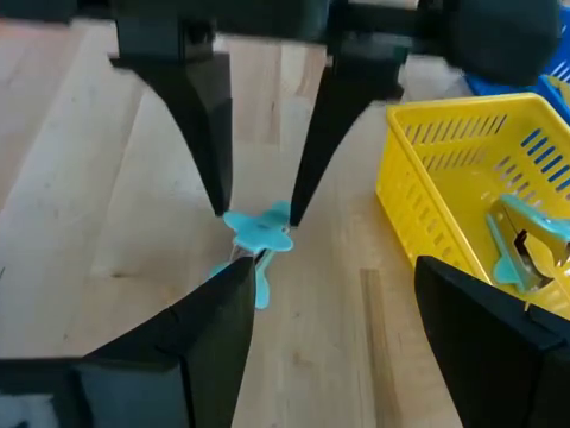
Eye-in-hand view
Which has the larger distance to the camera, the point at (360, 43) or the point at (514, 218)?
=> the point at (514, 218)
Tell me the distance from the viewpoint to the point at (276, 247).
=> 6.2 in
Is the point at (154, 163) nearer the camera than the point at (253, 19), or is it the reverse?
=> the point at (253, 19)
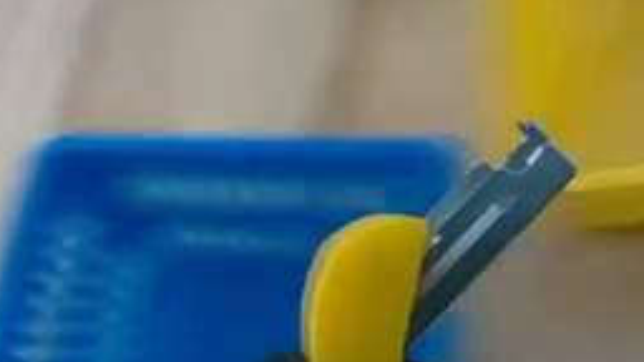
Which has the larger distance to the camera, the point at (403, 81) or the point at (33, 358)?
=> the point at (403, 81)
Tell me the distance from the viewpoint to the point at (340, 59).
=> 10.6 in
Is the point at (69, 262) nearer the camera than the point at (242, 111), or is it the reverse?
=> the point at (69, 262)
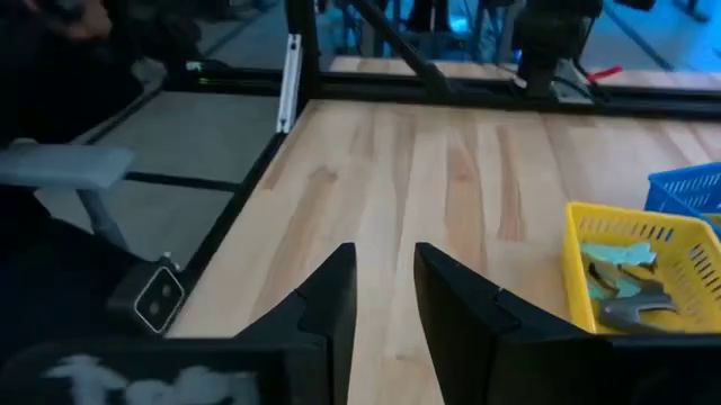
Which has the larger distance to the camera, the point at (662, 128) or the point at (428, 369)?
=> the point at (662, 128)
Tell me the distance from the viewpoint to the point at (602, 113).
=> 21.8 in
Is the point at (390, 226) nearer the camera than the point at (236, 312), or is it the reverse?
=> the point at (236, 312)
